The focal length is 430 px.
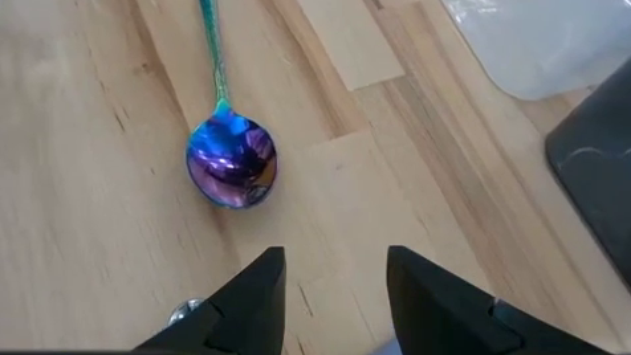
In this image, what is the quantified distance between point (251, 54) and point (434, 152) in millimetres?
118

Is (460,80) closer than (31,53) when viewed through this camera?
No

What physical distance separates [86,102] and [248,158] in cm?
9.4

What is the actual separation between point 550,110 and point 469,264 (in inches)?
4.89

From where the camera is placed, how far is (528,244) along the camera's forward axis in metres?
0.233

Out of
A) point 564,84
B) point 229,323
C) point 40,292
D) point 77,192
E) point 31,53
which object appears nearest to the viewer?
point 229,323

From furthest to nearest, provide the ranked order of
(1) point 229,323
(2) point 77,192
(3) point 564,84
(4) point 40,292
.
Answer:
(3) point 564,84 > (2) point 77,192 > (4) point 40,292 > (1) point 229,323

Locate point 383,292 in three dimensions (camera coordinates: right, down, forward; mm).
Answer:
(32, 55, 206)

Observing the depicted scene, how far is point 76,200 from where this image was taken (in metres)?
0.194

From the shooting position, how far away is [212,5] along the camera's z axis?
25.7 centimetres

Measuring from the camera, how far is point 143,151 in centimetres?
21.1

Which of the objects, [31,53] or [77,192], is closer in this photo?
[77,192]

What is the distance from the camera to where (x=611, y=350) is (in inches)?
8.55

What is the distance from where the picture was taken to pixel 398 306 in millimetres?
98

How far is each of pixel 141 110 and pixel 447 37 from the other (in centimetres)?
19.6

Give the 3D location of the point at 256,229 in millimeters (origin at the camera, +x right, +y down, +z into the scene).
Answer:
(-29, 25, 206)

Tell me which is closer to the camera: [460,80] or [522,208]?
[522,208]

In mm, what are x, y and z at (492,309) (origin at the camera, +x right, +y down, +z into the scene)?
(30, 22, 72)

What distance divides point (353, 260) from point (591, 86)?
20.7 cm

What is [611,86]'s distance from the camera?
0.216 meters

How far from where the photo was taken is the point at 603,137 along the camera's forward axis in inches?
8.71

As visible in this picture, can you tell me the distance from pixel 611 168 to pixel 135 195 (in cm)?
23.6

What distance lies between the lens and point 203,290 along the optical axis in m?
0.189
